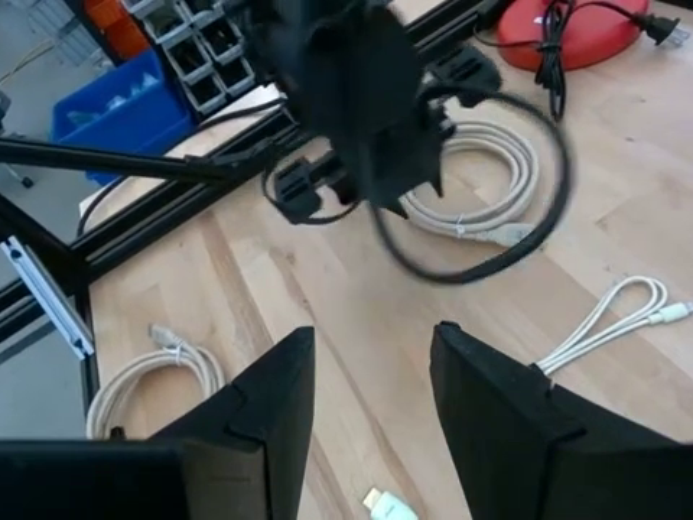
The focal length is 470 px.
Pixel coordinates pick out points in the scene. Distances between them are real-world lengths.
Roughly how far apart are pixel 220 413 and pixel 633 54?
0.572m

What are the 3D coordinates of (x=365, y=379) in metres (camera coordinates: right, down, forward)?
(0.015, 0.096, 0.377)

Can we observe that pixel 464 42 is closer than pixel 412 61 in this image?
No

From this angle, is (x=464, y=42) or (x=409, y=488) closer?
(x=409, y=488)

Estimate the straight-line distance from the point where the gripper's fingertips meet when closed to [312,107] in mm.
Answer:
146

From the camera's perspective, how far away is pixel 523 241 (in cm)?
39.9

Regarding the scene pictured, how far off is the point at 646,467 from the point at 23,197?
318.0 centimetres

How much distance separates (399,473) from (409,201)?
0.244m

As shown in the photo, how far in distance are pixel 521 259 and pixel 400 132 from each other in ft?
0.603

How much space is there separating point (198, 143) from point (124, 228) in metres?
0.166

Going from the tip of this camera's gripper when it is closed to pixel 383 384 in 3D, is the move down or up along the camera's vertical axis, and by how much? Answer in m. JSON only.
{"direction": "down", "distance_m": 0.079}

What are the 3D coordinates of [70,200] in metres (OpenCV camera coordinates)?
(-1.456, -0.315, 2.379)

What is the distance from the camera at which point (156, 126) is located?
6.629 ft

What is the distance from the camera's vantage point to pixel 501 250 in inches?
15.89

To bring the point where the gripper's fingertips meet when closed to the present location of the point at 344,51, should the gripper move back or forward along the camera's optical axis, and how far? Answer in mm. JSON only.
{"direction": "forward", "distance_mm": 100}

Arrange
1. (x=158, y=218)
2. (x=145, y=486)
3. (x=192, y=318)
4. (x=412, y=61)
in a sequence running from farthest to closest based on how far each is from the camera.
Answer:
(x=158, y=218), (x=192, y=318), (x=412, y=61), (x=145, y=486)

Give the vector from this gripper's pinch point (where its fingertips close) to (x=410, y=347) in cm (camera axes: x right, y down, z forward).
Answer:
(4.6, 5.1, 27.0)

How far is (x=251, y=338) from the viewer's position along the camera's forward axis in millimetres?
438

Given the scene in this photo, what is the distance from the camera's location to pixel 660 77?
45.7 cm

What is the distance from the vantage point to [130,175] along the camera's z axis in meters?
0.518

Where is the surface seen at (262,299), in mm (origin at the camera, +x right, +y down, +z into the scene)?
(-85, 40, 462)

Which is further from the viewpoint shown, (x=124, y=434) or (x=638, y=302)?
(x=124, y=434)

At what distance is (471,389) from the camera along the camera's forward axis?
0.082 meters

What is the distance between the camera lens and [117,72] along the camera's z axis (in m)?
2.166

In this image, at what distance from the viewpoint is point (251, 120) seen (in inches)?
25.58

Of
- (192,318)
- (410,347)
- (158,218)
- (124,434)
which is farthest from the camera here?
(158,218)

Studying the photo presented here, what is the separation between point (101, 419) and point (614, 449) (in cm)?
45.7
